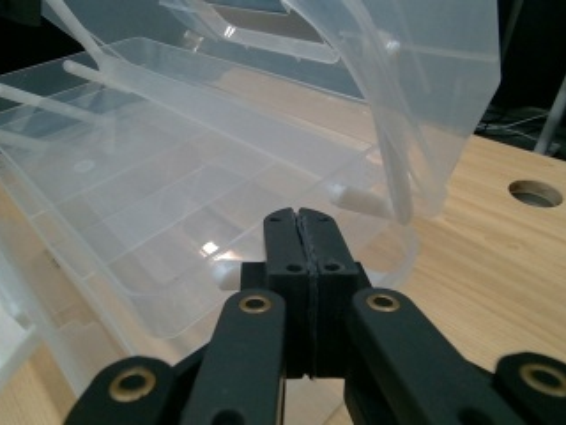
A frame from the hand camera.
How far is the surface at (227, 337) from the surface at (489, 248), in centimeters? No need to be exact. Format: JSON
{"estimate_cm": 35}
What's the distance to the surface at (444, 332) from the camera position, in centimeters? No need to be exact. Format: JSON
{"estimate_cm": 29}
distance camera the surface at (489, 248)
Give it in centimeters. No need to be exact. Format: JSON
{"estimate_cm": 35}
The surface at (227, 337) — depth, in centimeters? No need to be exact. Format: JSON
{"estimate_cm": 6}
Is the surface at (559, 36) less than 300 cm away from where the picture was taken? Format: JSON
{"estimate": true}
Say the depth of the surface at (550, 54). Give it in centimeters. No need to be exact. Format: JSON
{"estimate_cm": 171}
